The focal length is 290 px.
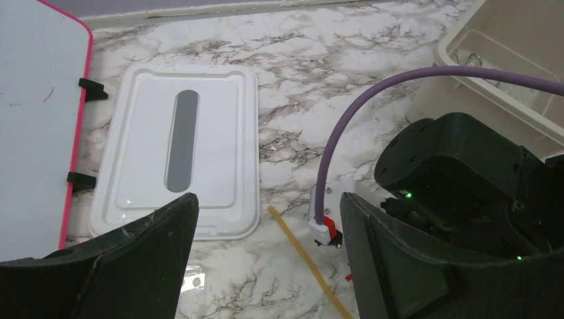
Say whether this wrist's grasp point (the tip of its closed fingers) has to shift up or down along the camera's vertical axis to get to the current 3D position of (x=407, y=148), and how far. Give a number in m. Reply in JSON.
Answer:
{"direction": "up", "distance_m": 0.029}

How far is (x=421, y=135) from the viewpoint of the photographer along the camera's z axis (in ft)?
0.621

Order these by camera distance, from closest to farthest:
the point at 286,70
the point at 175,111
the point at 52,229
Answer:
1. the point at 52,229
2. the point at 175,111
3. the point at 286,70

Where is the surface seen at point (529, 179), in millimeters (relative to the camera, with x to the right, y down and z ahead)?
(148, 10, 172)

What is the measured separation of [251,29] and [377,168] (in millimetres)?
443

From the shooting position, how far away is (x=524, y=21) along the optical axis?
0.493m

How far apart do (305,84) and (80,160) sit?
365 millimetres

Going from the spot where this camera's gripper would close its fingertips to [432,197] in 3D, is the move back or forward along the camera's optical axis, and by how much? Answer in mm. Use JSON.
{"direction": "forward", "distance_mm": 33}

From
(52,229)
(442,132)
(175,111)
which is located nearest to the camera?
(442,132)

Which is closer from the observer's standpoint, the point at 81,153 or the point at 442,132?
the point at 442,132

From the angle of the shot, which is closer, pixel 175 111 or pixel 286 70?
pixel 175 111

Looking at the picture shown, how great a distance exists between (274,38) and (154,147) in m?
0.304

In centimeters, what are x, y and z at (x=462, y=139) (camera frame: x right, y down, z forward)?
(10.1, -1.3, 16.2)

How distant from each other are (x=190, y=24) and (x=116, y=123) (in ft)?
0.817

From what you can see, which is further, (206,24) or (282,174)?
(206,24)

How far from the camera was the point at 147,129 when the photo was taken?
416mm

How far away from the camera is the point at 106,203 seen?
36.5cm

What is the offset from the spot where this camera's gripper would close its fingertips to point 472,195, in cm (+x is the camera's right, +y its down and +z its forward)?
(12.1, 0.1, 2.4)

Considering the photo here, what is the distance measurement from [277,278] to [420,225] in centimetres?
19.5

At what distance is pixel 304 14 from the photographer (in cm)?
58.4

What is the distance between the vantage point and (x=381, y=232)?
0.305ft

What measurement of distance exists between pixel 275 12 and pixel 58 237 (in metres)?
0.521

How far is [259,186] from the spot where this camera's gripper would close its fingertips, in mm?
264

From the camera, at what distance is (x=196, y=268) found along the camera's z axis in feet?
1.166

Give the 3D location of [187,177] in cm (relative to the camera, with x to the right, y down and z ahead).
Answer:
(-13.1, 2.0, 39.0)

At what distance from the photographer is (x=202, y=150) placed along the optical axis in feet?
1.347

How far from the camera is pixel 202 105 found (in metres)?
0.445
